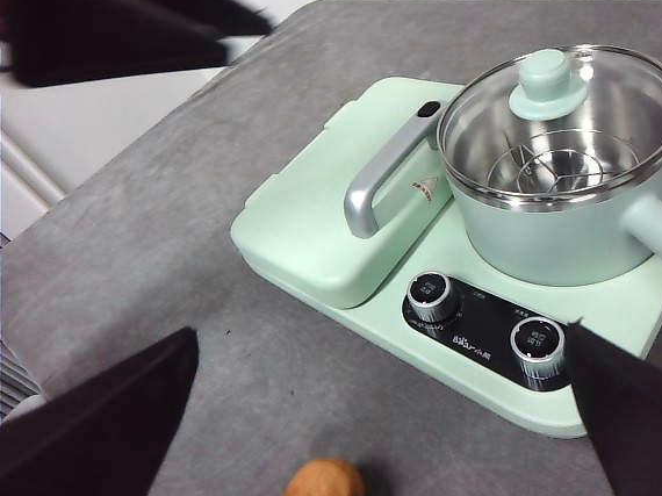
1. Please tell me the depth of the small mint-green cylindrical steamer pot @ x=561, y=143 as seen from the camera. Answer in millimetres. Roughly is fine. Say it as you would aloud.
Three hundred eighty-seven millimetres
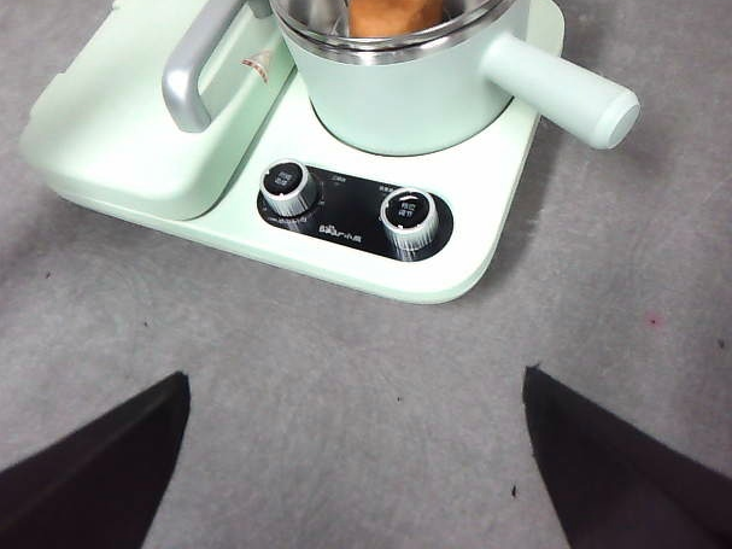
2. Please tell me the depth of the small mint-green cylindrical steamer pot @ x=414, y=93 as seen from the camera. Answer in millimetres. Roughly is fine. Say it as you would aloud.
Three hundred ten millimetres
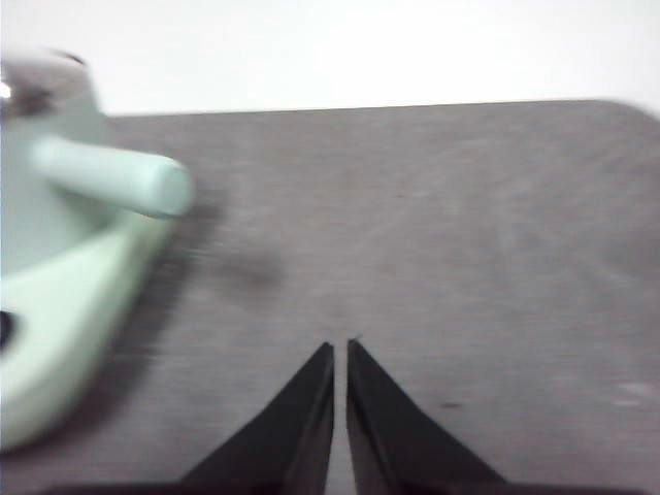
3. Please tell me the depth of the lid @ x=33, y=90 as seen from the camera. Answer in millimetres. Roughly is fine. Say it as you would aloud.
Two hundred forty-seven millimetres
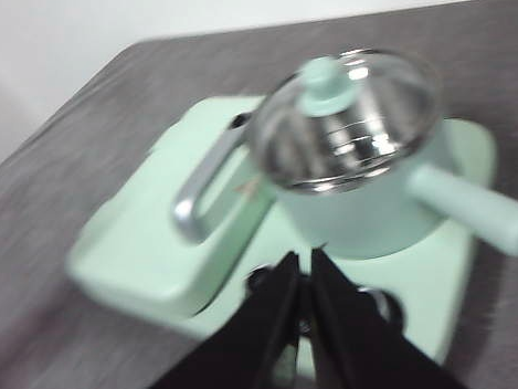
4. Please tell me the depth of the small mint-green cylindrical steamer pot @ x=366, y=177 as seen from the camera. Answer in millimetres. Roughly is fine. Say it as you would aloud.
Three hundred thirty-one millimetres
